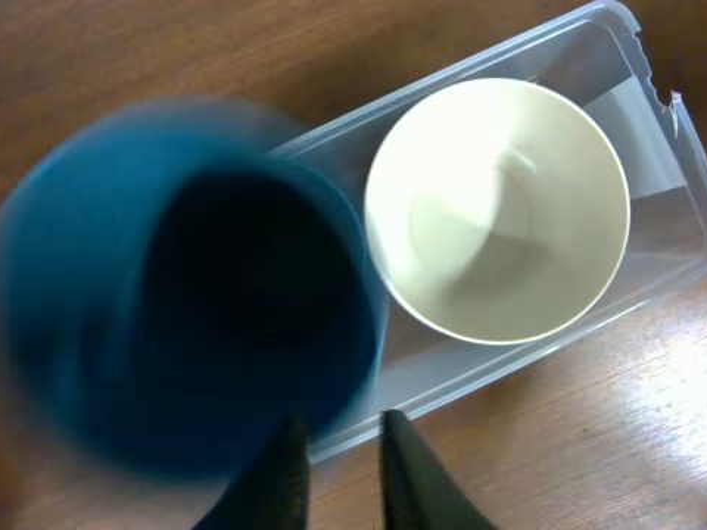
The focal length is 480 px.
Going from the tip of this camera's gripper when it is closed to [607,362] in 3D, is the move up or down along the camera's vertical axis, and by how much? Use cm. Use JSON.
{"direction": "down", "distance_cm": 4.7}

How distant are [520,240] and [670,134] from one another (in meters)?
0.115

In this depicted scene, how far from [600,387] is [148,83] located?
45.2 cm

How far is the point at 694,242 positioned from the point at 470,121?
0.545 feet

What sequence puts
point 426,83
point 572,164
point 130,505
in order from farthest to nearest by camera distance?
point 130,505 > point 572,164 > point 426,83

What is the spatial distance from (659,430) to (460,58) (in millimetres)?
352

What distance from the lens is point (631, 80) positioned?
309mm

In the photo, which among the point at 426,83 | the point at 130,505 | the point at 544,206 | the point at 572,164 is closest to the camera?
the point at 426,83

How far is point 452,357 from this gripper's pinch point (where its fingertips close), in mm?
268

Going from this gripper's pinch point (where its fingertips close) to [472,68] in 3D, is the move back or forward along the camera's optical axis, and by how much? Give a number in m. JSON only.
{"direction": "forward", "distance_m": 0.203}

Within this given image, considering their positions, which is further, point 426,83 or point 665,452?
point 665,452

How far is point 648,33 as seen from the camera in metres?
0.400

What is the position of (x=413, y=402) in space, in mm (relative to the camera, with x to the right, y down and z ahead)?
(37, 87, 301)

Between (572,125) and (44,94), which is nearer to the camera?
(572,125)

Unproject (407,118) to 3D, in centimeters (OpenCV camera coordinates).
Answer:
(3.3, -9.1, 29.7)

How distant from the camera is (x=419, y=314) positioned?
0.300m

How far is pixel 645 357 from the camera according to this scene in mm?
398

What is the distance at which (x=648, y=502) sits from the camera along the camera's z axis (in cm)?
39.8

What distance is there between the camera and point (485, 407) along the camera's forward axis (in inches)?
15.55

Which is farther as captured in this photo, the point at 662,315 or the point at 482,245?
the point at 662,315

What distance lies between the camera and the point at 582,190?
0.325 metres

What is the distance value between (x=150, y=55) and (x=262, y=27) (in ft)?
0.313

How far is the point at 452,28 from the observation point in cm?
39.7

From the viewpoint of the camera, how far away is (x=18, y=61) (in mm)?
390

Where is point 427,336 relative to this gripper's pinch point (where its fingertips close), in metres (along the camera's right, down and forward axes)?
(0.062, 0.024, 0.294)

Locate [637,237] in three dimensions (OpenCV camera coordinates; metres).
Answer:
(0.209, -0.020, 0.353)

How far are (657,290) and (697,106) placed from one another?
0.668 ft
